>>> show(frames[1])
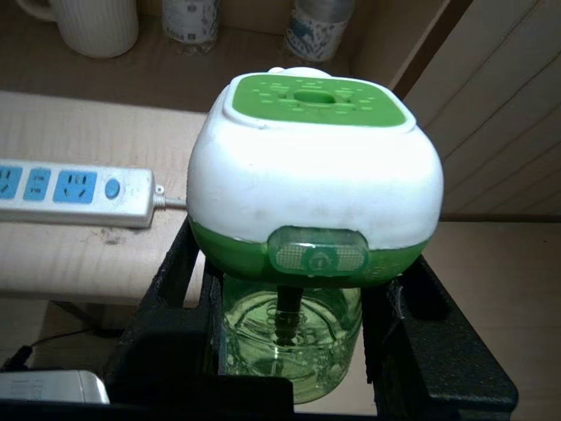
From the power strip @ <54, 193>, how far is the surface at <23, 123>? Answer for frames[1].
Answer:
117 mm.
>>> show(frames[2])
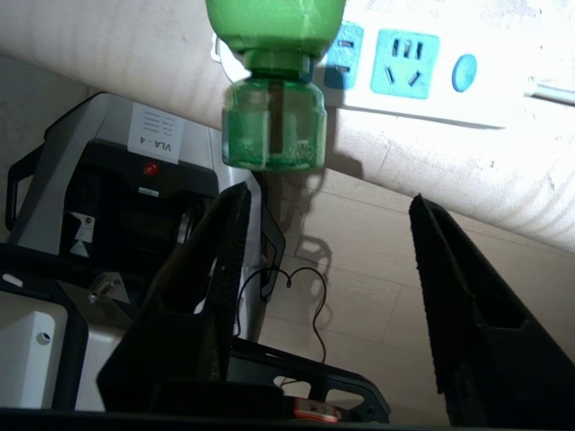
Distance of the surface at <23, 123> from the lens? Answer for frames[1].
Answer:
381 mm.
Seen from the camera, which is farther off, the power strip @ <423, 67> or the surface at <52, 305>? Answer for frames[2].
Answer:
The surface at <52, 305>.
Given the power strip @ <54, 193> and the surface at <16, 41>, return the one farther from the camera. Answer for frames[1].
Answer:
The surface at <16, 41>.
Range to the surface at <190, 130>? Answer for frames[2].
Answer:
745 mm.
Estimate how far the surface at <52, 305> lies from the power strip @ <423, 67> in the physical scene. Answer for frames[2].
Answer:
360 mm.
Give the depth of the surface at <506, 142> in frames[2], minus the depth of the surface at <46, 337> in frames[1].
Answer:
-708 mm.
